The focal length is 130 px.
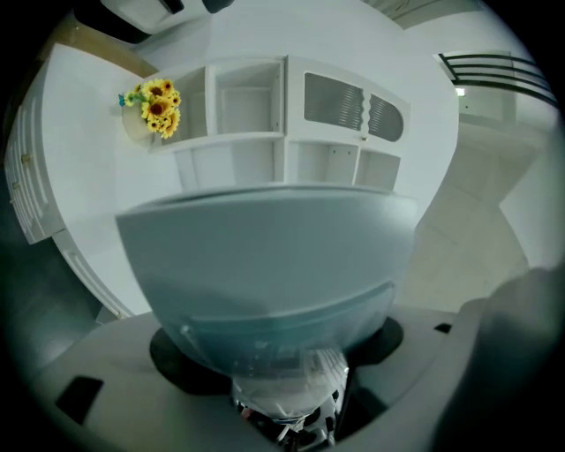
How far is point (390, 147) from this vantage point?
477mm

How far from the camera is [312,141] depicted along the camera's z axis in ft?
1.733

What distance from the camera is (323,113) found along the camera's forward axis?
0.375 meters

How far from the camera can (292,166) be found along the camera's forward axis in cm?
69.9

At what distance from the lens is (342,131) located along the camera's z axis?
41.6 cm

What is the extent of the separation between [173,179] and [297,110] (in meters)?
0.633

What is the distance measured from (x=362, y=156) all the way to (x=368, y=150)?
77 mm

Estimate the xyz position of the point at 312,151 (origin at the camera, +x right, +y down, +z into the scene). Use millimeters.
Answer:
(170, -425, 670)

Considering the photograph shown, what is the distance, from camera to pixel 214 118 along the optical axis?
1.181 feet

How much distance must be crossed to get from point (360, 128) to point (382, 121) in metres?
0.148

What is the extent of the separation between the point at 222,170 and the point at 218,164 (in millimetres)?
40

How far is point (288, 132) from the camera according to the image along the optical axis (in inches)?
15.48

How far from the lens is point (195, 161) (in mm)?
580

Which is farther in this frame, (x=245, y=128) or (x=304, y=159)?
(x=304, y=159)

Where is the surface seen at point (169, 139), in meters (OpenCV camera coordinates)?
(-0.549, -0.434, 0.468)

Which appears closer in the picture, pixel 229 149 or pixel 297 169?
pixel 229 149

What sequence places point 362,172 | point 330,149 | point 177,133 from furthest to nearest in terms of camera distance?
1. point 362,172
2. point 330,149
3. point 177,133

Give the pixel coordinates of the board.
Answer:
(265, 265)
